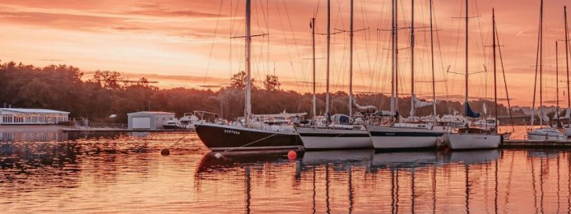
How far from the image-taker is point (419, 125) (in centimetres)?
7031

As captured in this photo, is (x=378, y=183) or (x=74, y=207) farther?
(x=378, y=183)

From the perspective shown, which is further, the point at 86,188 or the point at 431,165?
the point at 431,165

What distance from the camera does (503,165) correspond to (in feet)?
175

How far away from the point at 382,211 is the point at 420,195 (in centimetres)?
542

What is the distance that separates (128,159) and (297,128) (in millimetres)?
14309

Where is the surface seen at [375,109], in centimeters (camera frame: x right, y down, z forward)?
(862, 23, 7545)

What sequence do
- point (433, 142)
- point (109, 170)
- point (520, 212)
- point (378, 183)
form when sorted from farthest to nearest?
point (433, 142)
point (109, 170)
point (378, 183)
point (520, 212)

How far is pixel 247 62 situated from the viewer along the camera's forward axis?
63129 mm

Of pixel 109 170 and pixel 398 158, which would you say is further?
pixel 398 158

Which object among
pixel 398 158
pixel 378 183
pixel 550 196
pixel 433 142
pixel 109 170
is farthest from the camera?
pixel 433 142

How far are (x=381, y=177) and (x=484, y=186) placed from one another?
21.3 ft

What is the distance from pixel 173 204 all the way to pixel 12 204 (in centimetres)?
577

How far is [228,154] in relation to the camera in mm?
64357

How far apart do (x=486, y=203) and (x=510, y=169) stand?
65.7 ft

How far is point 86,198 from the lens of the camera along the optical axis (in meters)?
32.5

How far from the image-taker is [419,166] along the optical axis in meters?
50.5

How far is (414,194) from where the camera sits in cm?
3334

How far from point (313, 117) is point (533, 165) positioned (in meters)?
26.3

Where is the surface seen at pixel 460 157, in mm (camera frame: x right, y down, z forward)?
(13405, 3927, 60177)

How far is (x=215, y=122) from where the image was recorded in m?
69.2

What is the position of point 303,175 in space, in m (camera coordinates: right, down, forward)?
(1.04, 3.73, 43.93)

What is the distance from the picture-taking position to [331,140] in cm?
6843
